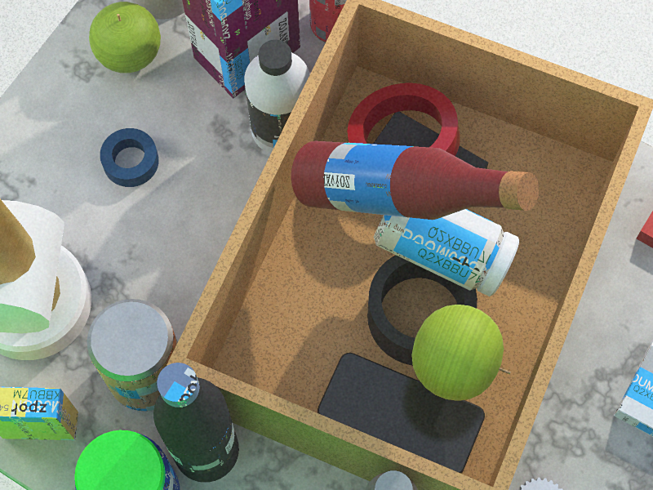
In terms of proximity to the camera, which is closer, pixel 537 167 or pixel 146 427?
pixel 146 427

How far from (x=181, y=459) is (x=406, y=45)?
451 millimetres

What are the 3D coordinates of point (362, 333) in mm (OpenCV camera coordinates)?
(33, 83, 1208)

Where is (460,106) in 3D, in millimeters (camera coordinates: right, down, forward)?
(136, -140, 1296)

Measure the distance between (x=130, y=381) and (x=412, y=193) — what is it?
11.33 inches

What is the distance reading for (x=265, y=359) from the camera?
1.20m

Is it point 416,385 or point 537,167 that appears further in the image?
point 537,167

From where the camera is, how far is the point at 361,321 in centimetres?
121.3

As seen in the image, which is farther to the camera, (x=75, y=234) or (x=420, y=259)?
(x=75, y=234)

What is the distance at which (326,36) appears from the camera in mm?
1310

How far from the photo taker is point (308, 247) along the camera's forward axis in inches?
48.85

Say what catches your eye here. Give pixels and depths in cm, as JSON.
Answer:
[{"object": "can", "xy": [131, 350], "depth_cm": 109.2}]

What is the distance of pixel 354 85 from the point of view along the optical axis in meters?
1.30

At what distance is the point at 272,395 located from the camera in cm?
106.6

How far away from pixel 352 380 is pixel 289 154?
215 mm

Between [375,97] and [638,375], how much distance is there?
36.1cm

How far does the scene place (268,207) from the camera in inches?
45.83

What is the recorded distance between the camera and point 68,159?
1.28m
